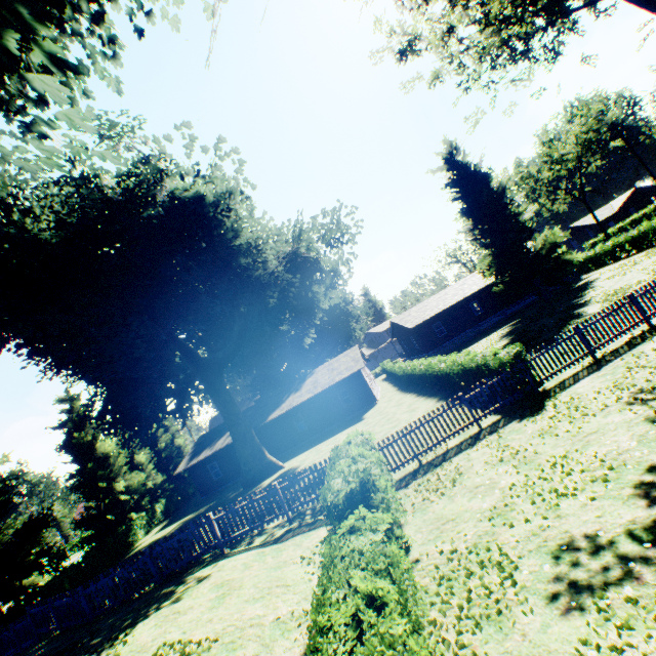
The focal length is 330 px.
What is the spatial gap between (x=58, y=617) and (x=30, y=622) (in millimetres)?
2998

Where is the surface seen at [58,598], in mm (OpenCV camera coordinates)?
(-9876, 9913, 12039)

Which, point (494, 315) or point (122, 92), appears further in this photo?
point (494, 315)

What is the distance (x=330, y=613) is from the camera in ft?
13.8

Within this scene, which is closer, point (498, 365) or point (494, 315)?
point (498, 365)

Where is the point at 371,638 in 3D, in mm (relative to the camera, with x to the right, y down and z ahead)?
(445, 3170, 3354)

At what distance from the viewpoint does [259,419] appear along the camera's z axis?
32.2 m

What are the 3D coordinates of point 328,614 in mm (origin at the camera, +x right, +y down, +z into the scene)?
(7, 3941, 4512)

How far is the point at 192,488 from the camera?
1606 inches

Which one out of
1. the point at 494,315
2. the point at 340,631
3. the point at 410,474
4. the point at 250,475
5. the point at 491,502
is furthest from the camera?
the point at 494,315

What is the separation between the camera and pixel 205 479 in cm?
3284

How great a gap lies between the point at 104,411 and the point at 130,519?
518 inches

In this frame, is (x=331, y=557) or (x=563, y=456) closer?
(x=331, y=557)

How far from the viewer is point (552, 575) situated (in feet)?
16.3

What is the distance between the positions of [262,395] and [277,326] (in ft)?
102

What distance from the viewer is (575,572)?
190 inches

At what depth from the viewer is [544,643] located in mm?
4168

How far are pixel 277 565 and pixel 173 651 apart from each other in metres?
3.11

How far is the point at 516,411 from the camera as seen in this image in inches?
450

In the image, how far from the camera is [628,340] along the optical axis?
11.9 m

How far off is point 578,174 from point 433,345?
4248 cm

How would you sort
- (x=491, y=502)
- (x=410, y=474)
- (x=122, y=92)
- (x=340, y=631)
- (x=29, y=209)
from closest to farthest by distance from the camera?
1. (x=340, y=631)
2. (x=122, y=92)
3. (x=491, y=502)
4. (x=410, y=474)
5. (x=29, y=209)

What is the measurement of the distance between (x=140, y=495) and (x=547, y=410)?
37623mm
